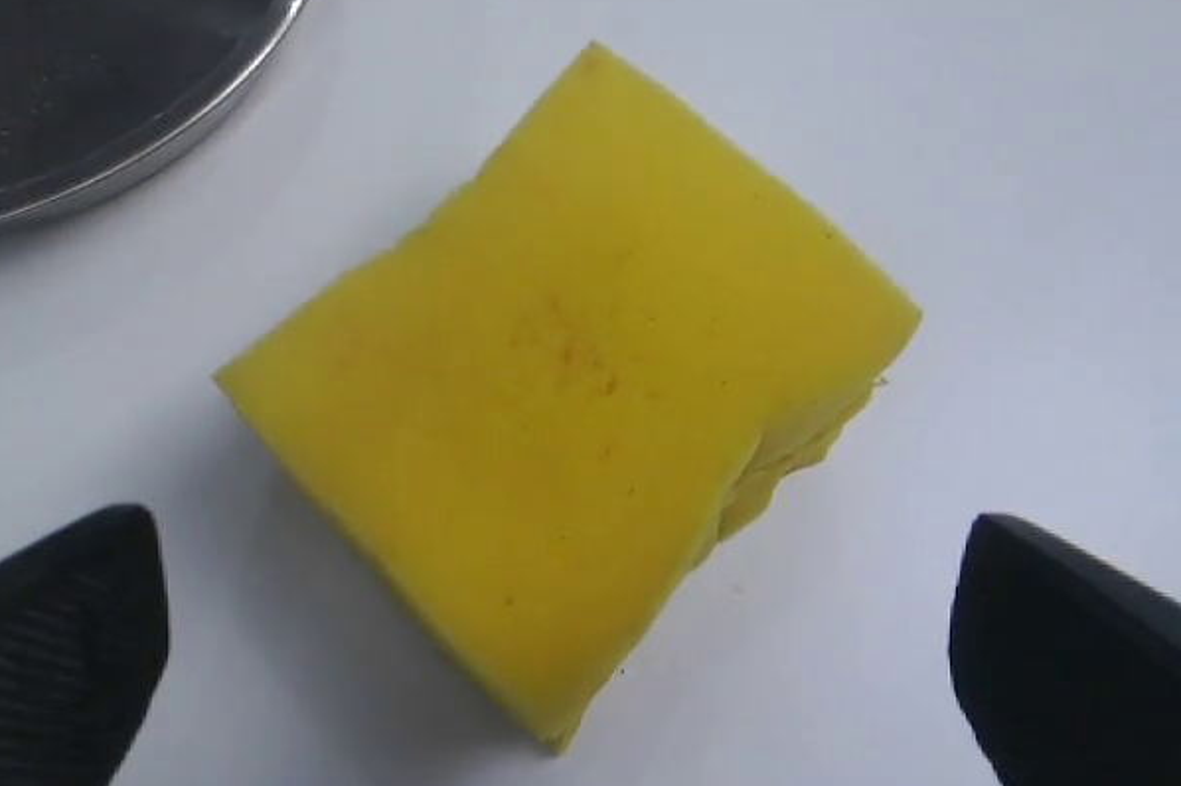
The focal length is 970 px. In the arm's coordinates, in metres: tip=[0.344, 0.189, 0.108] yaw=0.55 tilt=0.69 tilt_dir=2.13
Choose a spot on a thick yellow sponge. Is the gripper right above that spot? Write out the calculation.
Thick yellow sponge: at (569, 378)
Going straight down, the gripper lands at: (550, 653)
Gap right in the image ≈ 0.003 m
Gap up in the image ≈ 0.052 m
Image right, in the arm's axes = (cos(yaw), sin(yaw)) = (cos(0.55), sin(0.55)) = (0.853, 0.523)
Image up, in the arm's axes = (-sin(yaw), cos(yaw)) = (-0.523, 0.853)
Move = gap right × image right + gap up × image up = 0.003 × (0.853, 0.523) + 0.052 × (-0.523, 0.853) = (-0.025, 0.046) m
Goal = tip + move = (0.344, 0.189) + (-0.025, 0.046) = (0.319, 0.235) m
Length of the move = √((-0.025)² + 0.046²) = 0.052 m
Lined up (within 0.02 m)? 0.052 ≥ 0.02, so no
